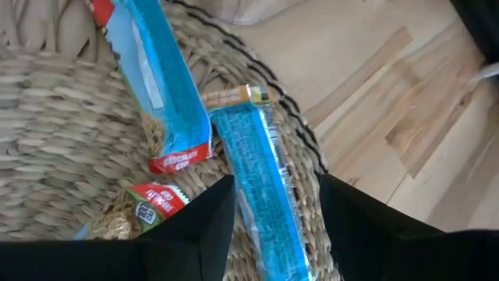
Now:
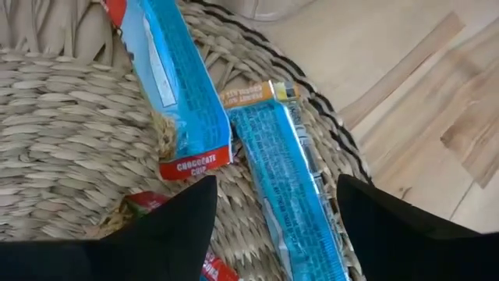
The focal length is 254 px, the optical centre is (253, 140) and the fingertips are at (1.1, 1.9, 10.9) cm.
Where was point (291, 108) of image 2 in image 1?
[265, 111]
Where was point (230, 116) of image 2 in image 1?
[211, 117]
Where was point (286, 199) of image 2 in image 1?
[259, 190]
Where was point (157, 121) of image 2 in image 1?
[145, 121]
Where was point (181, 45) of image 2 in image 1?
[168, 53]
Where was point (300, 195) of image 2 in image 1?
[270, 187]
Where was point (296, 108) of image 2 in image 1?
[269, 110]
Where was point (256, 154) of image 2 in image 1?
[235, 151]
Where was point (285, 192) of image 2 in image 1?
[258, 184]
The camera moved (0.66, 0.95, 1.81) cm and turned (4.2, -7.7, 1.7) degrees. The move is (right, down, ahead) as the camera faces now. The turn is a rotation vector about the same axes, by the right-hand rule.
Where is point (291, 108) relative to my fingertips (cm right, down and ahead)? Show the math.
In image 1: (265, 111)
Lens distortion: small
Without the rotation = (265, 111) rotated by (-4.2, 7.7, -1.7) degrees = (299, 129)
Disparity in y = 129 - 108 = 21 px
Pixels from centre = 129 - 140 = -11 px
Depth = (focal length * move down - pixels from centre * move ahead) / disparity = (254 * 0.95 - (-11) * 1.81) / 21 = (241.3 - (-19.91)) / 21 = 261.21 / 21 = 12.4 cm
Right of the camera = (x - centre x) * depth / focal length = (291 - 253) * 12.4 / 254 = 1.9 cm
Down from the camera = (y - centre y) * depth / focal length = (108 - 140) * 12.4 / 254 = -1.6 cm
Offset = (right, down, depth) - fingertips = (1.9, -1.6, 12.4) - (1.1, 1.9, 10.9) = (0.8, -3.5, 1.5) cm
Between the fingers? no
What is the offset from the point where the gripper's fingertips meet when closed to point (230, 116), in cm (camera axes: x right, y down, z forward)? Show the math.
In image 1: (211, 117)
Lens distortion: small
Without the rotation = (211, 117) rotated by (-4.2, 7.7, -1.7) degrees = (245, 137)
Disparity in y = 137 - 116 = 21 px
Pixels from centre = 137 - 140 = -3 px
Depth = (focal length * move down - pixels from centre * move ahead) / disparity = (254 * 0.95 - (-3) * 1.81) / 21 = (241.3 - (-5.43)) / 21 = 246.73 / 21 = 11.7 cm
Right of the camera = (x - centre x) * depth / focal length = (230 - 253) * 11.7 / 254 = -1.1 cm
Down from the camera = (y - centre y) * depth / focal length = (116 - 140) * 11.7 / 254 = -1.1 cm
Offset = (right, down, depth) - fingertips = (-1.1, -1.1, 11.7) - (1.1, 1.9, 10.9) = (-2.2, -3.0, 0.8) cm
Between the fingers? no
